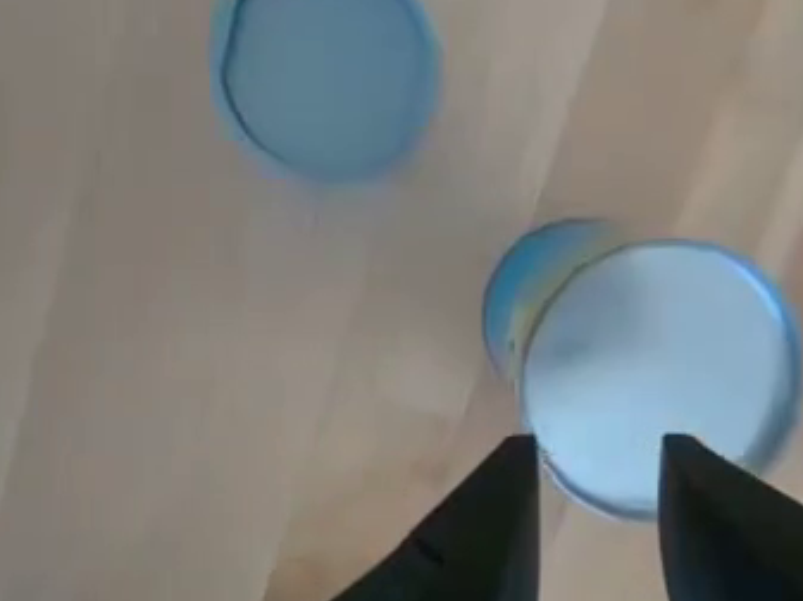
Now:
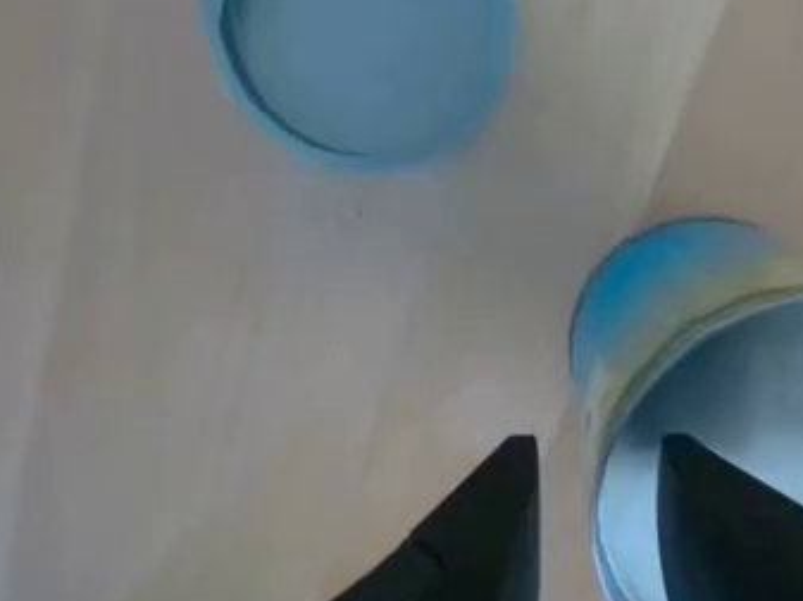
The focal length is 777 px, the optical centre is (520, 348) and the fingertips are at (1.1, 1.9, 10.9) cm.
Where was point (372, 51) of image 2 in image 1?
[332, 91]
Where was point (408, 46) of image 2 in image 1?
[359, 88]
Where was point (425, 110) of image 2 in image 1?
[372, 137]
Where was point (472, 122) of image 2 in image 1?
[409, 147]
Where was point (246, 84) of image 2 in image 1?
[236, 113]
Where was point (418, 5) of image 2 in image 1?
[367, 58]
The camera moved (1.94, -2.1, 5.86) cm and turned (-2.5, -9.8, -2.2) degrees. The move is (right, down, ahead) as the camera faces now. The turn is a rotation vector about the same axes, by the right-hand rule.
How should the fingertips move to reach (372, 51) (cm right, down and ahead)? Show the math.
Match in image 1: (332, 91)
Lens distortion: small
Without the rotation = (332, 91) rotated by (2.5, 9.8, 2.2) degrees = (477, 55)
Disparity in x = 477 - 372 = 105 px
Pixels from centre = 477 - 520 = -43 px
Depth = (focal length * move right - pixels from centre * move ahead) / disparity = (777 * 1.94 - (-43) * 5.86) / 105 = (1507.38 - (-251.98)) / 105 = 1759.36 / 105 = 16.8 cm
Right of the camera = (x - centre x) * depth / focal length = (372 - 520) * 16.8 / 777 = -3.2 cm
Down from the camera = (y - centre y) * depth / focal length = (51 - 348) * 16.8 / 777 = -6.4 cm
Offset = (right, down, depth) - fingertips = (-3.2, -6.4, 16.8) - (1.1, 1.9, 10.9) = (-4.3, -8.3, 5.9) cm
Between the fingers? no
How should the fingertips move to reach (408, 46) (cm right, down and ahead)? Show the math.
Match in image 1: (359, 88)
Lens distortion: small
Without the rotation = (359, 88) rotated by (2.5, 9.8, 2.2) degrees = (503, 52)
Disparity in x = 503 - 408 = 95 px
Pixels from centre = 503 - 520 = -17 px
Depth = (focal length * move right - pixels from centre * move ahead) / disparity = (777 * 1.94 - (-17) * 5.86) / 95 = (1507.38 - (-99.62)) / 95 = 1607 / 95 = 16.9 cm
Right of the camera = (x - centre x) * depth / focal length = (408 - 520) * 16.9 / 777 = -2.4 cm
Down from the camera = (y - centre y) * depth / focal length = (46 - 348) * 16.9 / 777 = -6.6 cm
Offset = (right, down, depth) - fingertips = (-2.4, -6.6, 16.9) - (1.1, 1.9, 10.9) = (-3.5, -8.5, 6.0) cm
Between the fingers? no
